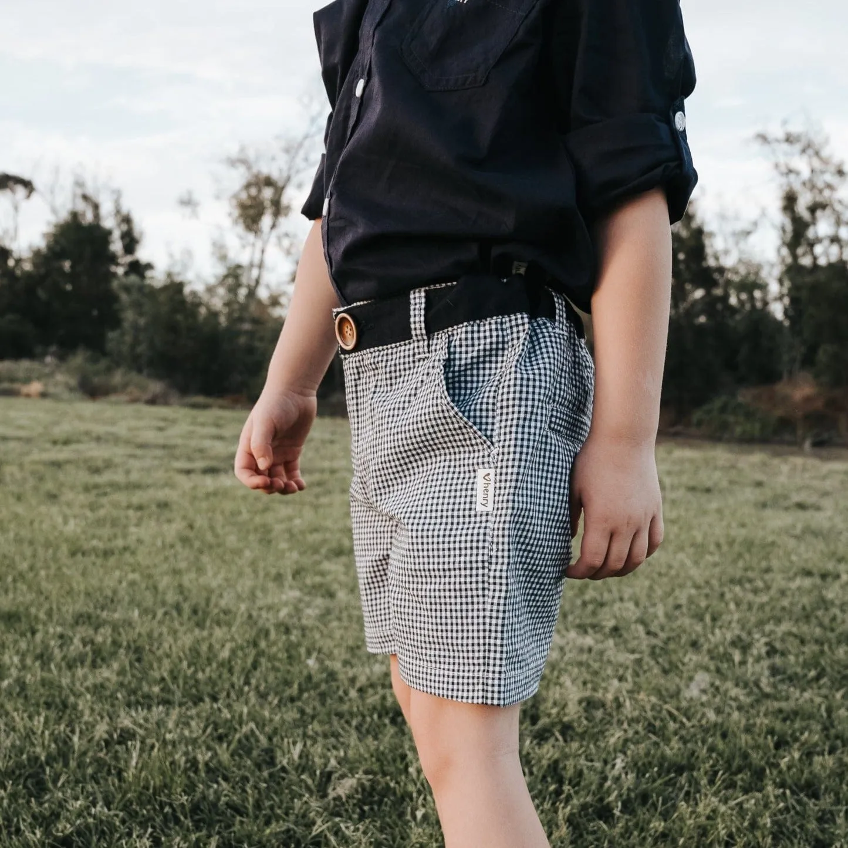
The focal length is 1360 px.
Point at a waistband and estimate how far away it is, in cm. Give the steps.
Pixel: (447, 310)
Opposite edges: (335, 325), (564, 297)
Size in the image = sqrt((564 - 335)^2 + (325 - 297)^2) = 231 px
Actual size ≈ 17.2 cm
Distance from the camera = focal length * actual size / size in the image = 1360 * 17.2 / 231 = 101.3 cm
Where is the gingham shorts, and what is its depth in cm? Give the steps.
Pixel: (466, 495)
Opposite edges: (453, 699), (476, 322)
Size in the image = sqrt((476 - 453)^2 + (699 - 322)^2) = 378 px
Actual size ≈ 27.3 cm
Distance from the camera = focal length * actual size / size in the image = 1360 * 27.3 / 378 = 98.2 cm
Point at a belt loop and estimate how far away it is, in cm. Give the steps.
Pixel: (418, 319)
Opposite edges: (416, 289), (421, 352)
Size in the image = sqrt((421 - 416)^2 + (352 - 289)^2) = 63 px
Actual size ≈ 4.8 cm
Distance from the camera = focal length * actual size / size in the image = 1360 * 4.8 / 63 = 103.6 cm
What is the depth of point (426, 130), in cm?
103.9
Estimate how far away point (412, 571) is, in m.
0.99
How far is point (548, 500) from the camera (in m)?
0.98
